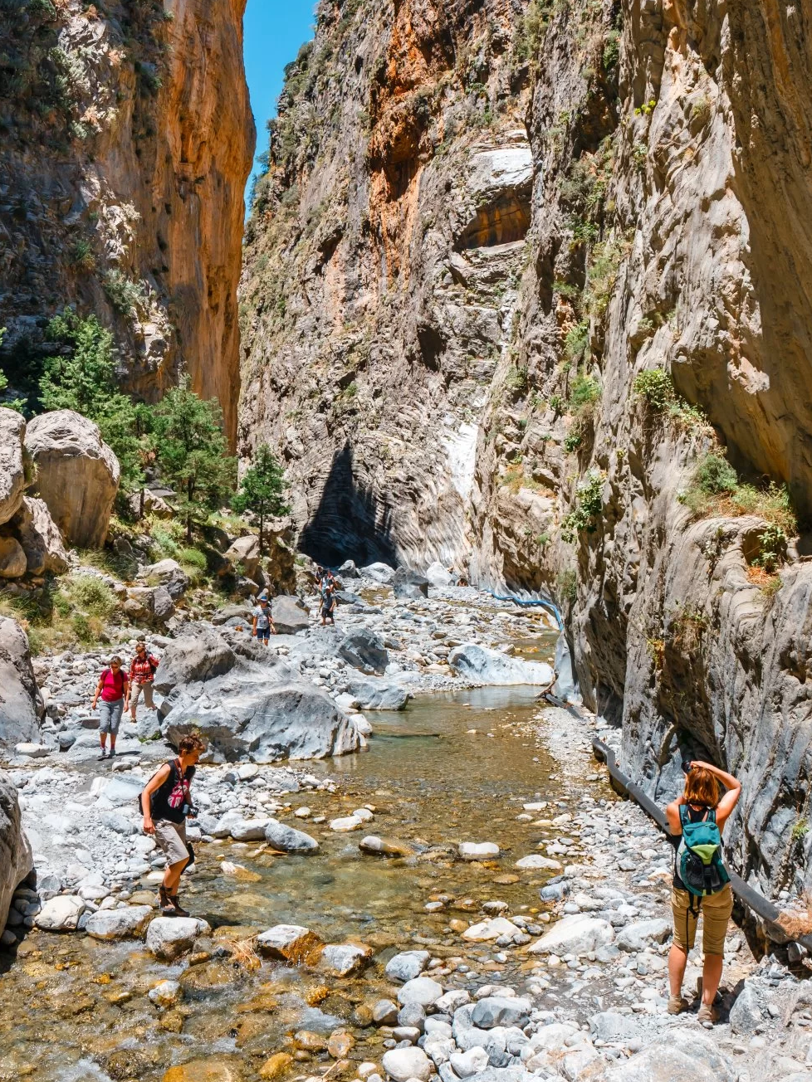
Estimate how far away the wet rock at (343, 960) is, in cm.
584.0
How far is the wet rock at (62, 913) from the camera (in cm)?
627.0
